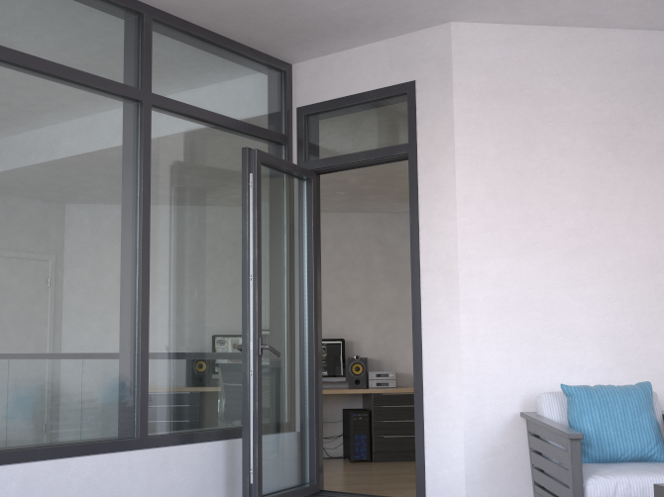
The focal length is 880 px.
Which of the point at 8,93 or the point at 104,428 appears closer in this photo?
the point at 8,93

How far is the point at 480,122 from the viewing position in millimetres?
5097

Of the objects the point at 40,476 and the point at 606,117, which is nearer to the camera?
the point at 40,476

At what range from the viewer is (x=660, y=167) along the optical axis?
206 inches

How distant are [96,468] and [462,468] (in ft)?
6.42

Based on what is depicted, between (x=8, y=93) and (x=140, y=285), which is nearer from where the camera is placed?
(x=8, y=93)

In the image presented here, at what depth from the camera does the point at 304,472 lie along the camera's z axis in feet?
17.5

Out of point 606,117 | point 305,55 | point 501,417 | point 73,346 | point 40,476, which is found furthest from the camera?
point 305,55

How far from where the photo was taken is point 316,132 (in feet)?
18.7

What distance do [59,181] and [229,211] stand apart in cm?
121

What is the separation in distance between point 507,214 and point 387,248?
487cm

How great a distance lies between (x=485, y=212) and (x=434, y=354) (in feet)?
2.83

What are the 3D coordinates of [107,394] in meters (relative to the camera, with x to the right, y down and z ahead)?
(-1.13, 0.74, 4.40)

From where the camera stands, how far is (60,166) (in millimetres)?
4293

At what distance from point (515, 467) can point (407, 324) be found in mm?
4984

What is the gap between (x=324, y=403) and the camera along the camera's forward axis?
9578 millimetres

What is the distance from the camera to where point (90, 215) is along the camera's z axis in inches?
174

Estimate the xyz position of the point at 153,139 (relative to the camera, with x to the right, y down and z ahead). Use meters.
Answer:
(-0.98, -0.60, 4.80)

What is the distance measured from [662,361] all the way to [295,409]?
2.15 m

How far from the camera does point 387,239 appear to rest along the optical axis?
992cm

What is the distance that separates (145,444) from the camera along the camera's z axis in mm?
4537

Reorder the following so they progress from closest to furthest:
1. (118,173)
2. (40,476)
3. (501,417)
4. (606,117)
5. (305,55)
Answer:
(40,476) → (118,173) → (501,417) → (606,117) → (305,55)

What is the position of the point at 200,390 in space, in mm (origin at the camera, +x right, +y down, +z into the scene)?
(-740, 801, 4932)
